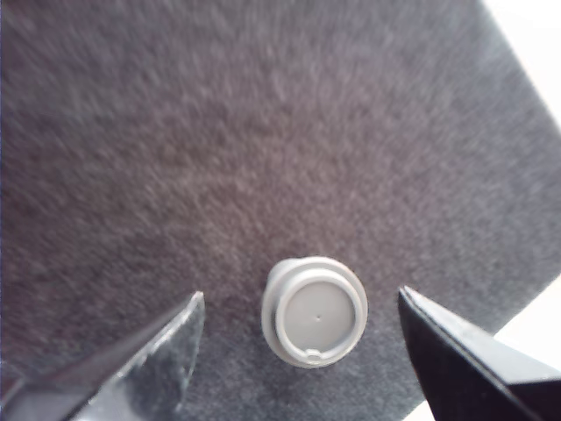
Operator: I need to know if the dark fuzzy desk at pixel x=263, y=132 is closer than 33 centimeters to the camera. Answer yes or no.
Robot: yes
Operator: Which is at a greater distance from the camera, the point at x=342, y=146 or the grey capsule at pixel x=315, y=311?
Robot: The point at x=342, y=146.
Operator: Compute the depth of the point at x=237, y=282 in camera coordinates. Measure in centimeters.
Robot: I'd estimate 16.1 centimeters.
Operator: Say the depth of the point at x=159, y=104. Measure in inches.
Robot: The depth is 5.8 inches.
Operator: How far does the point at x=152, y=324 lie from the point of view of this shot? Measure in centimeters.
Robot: Close to 10.7 centimeters.
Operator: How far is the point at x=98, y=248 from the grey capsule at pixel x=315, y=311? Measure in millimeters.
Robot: That's roughly 82 millimeters.
